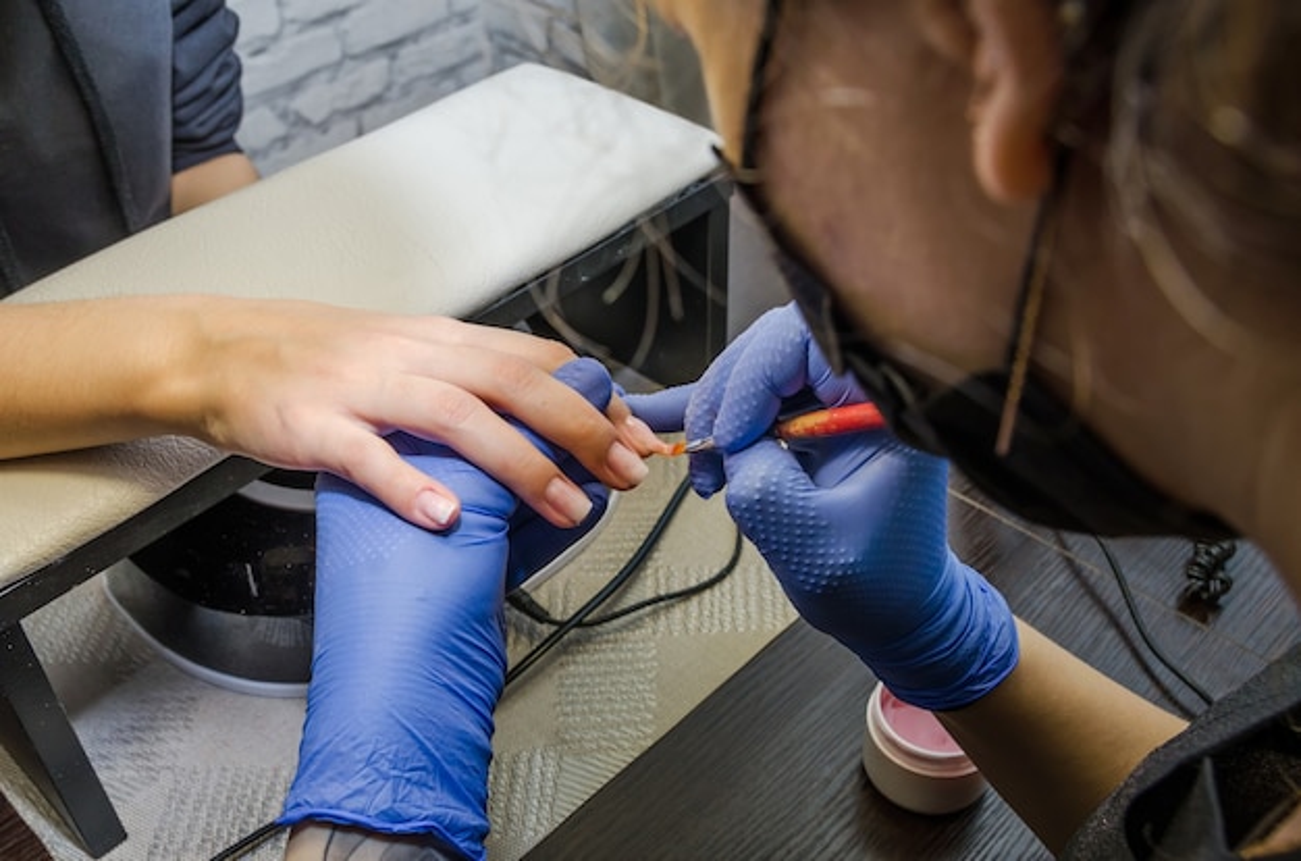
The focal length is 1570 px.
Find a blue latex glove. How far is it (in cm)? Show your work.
Pixel: (414, 651)
Edges: (368, 826), (568, 364)
Span in the image = √((568 - 368)² + (826 - 364)²) = 503 px
Physical span ≈ 18.4 cm
Depth = focal length · physical span / span in the image = 1570 · 18.4 / 503 = 57.4 cm
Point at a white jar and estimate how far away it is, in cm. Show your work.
Pixel: (915, 758)
Edges: (867, 699), (963, 805)
Span in the image = √((963 - 867)² + (805 - 699)²) = 143 px
Physical span ≈ 5.5 cm
Depth = focal length · physical span / span in the image = 1570 · 5.5 / 143 = 60.4 cm
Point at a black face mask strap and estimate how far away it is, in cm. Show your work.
Pixel: (1031, 294)
Edges: (1002, 456), (1060, 144)
Span in the image = √((1060 - 1002)² + (456 - 144)²) = 317 px
Physical span ≈ 8.1 cm
Depth = focal length · physical span / span in the image = 1570 · 8.1 / 317 = 40.1 cm
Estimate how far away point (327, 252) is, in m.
0.733
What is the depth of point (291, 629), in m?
0.832
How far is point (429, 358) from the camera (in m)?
0.640
